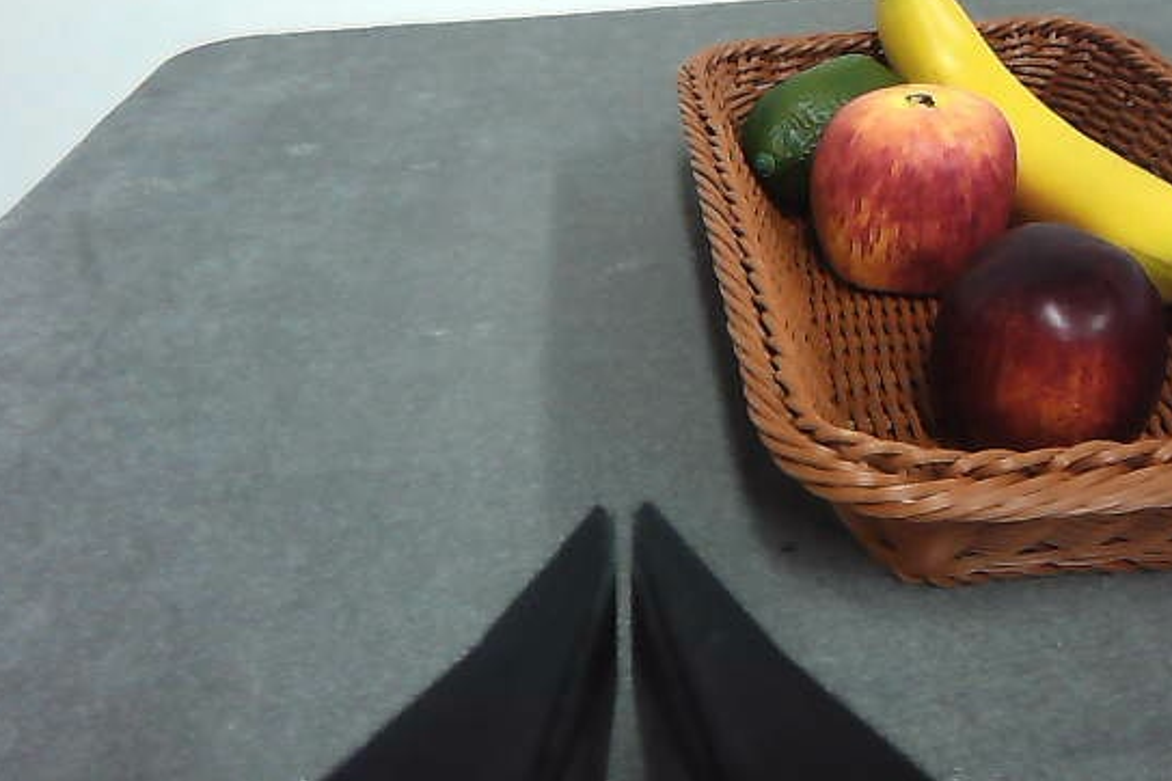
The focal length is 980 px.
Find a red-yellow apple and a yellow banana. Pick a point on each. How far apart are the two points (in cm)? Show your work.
Red-yellow apple: at (914, 173), depth ≈ 31.9 cm
Yellow banana: at (1080, 184), depth ≈ 34.3 cm
Difference in the image plane ≈ 6.4 cm
Depth difference = 34.3 - 31.9 = 2.4 cm
Straight-line distance = √(difference in the image plane² + depth difference²) = √(6.4² + 2.4²) = 6.8 cm
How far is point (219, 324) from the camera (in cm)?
38.2
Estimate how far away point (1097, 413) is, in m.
0.25
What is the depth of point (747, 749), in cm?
7.2
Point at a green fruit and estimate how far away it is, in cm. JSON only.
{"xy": [784, 126], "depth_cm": 38.5}
